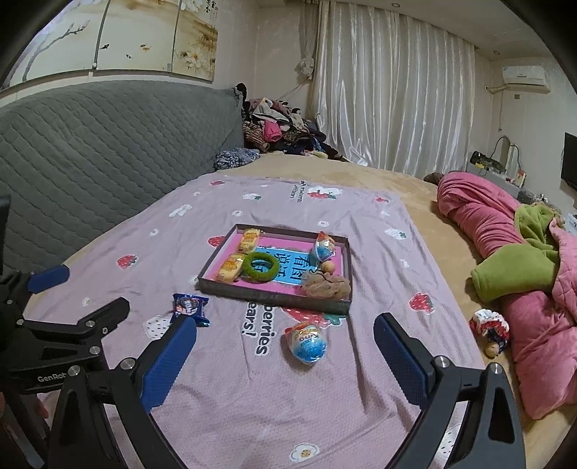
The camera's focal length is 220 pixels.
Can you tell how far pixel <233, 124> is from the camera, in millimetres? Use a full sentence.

As far as I can tell, pixel <233, 124> is 1479 mm from the camera.

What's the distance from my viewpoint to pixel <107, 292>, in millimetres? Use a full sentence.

Pixel <107, 292> sits 365 mm from the camera.

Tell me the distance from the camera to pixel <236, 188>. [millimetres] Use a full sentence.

The distance from the camera to pixel <236, 188> is 878 mm.

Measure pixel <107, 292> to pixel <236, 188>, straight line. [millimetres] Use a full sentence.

distance from pixel <107, 292> to pixel <236, 188> is roughly 649 mm

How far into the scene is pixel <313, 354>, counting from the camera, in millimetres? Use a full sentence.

Pixel <313, 354> lies at roughly 277 mm from the camera.

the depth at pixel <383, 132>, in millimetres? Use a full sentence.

From the lens, pixel <383, 132> is about 2188 mm away.

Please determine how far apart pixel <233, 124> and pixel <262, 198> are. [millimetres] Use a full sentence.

A straight line from pixel <233, 124> to pixel <262, 198> would be 1097 mm long.

